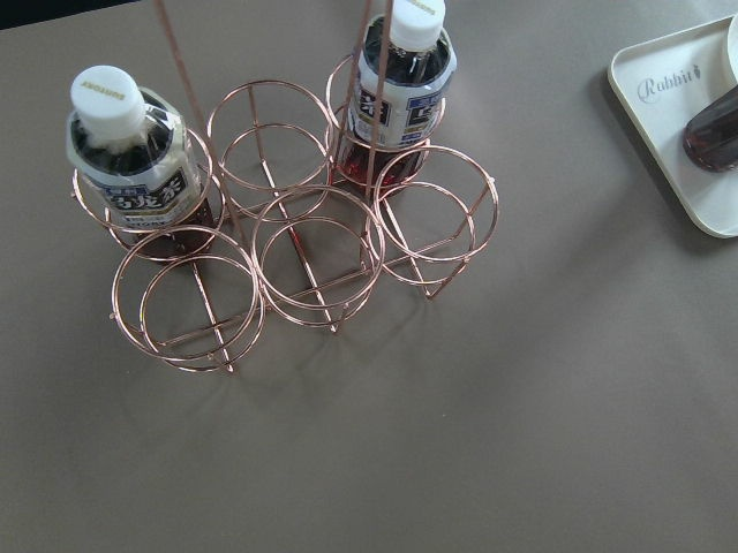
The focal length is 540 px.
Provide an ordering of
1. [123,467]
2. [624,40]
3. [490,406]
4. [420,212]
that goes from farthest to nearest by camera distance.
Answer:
[624,40] > [420,212] > [490,406] > [123,467]

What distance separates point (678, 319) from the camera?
19.24 inches

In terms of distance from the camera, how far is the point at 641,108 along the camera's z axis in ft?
1.799

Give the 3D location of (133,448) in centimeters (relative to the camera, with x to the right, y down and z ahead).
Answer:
(-17.9, 12.8, 40.6)

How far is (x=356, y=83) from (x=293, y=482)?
0.296m

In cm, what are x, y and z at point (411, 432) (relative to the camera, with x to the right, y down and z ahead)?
(3.4, 12.4, 43.4)

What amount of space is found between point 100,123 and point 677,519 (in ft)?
1.665

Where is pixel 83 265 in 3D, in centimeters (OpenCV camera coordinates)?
(-23.5, -1.2, 44.0)

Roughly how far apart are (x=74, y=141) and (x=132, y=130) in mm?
42

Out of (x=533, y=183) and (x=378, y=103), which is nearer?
(x=378, y=103)

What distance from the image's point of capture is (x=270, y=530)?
401 mm

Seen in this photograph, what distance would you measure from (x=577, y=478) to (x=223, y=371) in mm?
301

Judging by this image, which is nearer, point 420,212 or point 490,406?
point 490,406

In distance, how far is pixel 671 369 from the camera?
0.474 metres

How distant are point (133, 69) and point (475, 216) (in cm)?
34.5

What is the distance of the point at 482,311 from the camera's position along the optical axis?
1.540 feet

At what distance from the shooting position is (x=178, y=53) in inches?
19.75

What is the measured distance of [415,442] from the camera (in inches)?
16.99

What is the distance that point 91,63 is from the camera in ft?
1.614

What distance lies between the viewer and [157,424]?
1.355ft

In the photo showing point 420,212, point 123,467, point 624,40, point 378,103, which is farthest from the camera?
point 624,40

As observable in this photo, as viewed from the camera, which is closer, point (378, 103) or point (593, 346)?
point (378, 103)

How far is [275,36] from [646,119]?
38.2cm
